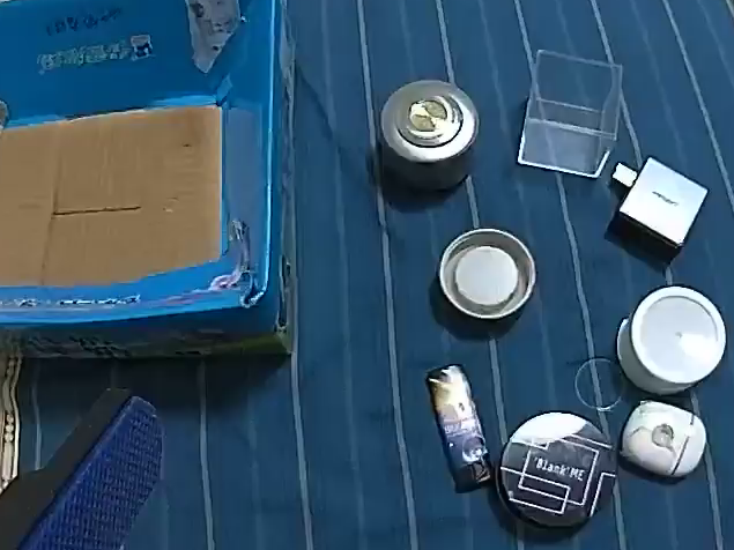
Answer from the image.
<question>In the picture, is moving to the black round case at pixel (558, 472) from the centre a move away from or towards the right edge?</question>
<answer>towards</answer>
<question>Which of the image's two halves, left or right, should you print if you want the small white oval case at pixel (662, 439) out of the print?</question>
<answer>left</answer>
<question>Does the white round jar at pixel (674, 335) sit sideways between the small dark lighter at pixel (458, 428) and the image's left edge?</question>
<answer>no</answer>
